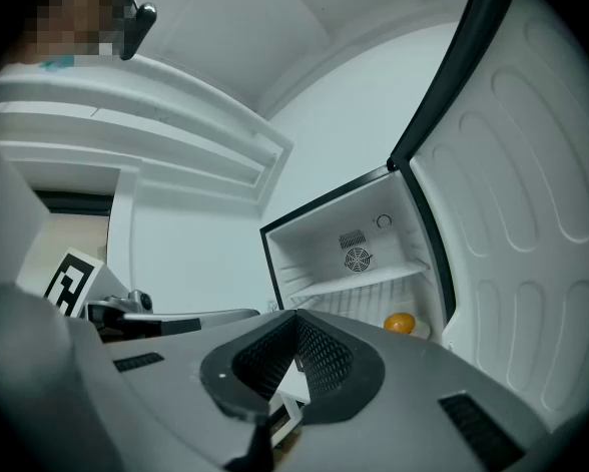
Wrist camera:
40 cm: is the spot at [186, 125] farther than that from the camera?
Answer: Yes
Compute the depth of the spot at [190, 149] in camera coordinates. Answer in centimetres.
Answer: Roughly 81.7 cm
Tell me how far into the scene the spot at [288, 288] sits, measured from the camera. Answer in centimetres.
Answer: Roughly 44.8 cm
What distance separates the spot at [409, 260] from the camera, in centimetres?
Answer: Roughly 39.1 cm
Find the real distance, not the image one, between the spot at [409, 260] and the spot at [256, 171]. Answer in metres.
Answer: Roughly 1.218 m
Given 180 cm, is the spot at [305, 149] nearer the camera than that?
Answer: Yes
